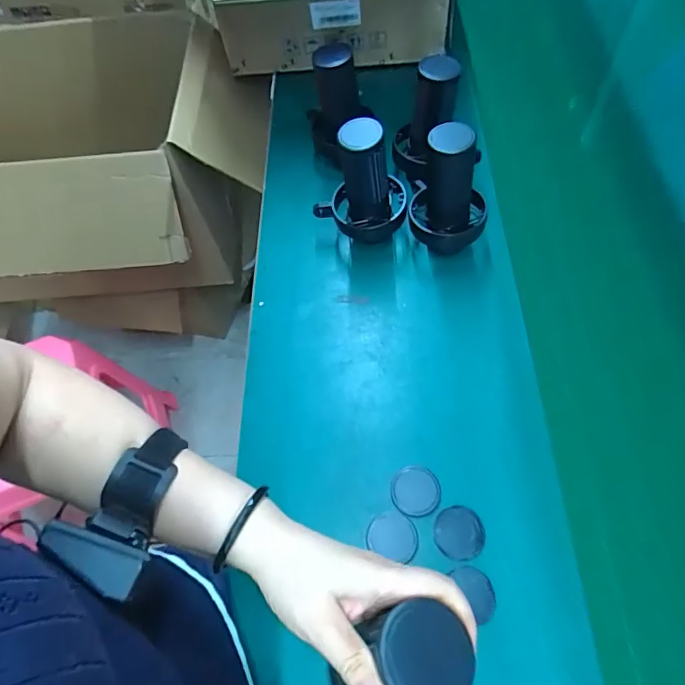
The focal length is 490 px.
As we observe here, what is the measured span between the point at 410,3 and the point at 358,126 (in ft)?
1.35

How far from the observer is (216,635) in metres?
0.38

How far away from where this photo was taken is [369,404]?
1.874ft

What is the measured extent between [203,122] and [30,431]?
768 mm

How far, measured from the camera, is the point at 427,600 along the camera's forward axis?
28.2 cm

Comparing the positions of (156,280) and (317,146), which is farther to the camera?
(156,280)

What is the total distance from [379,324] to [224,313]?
2.902 ft

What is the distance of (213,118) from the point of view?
918 mm

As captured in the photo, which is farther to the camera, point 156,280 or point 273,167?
point 156,280

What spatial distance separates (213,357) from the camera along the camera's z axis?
149.5cm

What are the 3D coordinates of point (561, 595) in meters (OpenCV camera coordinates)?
(0.209, 0.241, 0.465)

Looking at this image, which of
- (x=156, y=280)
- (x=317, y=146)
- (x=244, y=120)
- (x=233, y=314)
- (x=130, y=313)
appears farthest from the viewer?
(x=233, y=314)

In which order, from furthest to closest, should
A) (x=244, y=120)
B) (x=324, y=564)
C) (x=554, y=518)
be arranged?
(x=244, y=120) > (x=554, y=518) > (x=324, y=564)

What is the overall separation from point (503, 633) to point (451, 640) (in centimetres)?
22.9

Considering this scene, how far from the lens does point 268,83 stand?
3.069ft

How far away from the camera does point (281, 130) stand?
83.8 centimetres

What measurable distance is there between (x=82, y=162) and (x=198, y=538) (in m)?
0.70

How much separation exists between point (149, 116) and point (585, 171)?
67.42 inches

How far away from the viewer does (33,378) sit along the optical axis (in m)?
0.30

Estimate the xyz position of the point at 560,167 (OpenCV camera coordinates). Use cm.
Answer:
(95.2, -76.6, 213.4)

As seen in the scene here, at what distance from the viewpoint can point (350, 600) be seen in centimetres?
28.4

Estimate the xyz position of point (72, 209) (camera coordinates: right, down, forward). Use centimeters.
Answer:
(-45.1, -22.1, 81.5)

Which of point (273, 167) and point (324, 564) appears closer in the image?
point (324, 564)
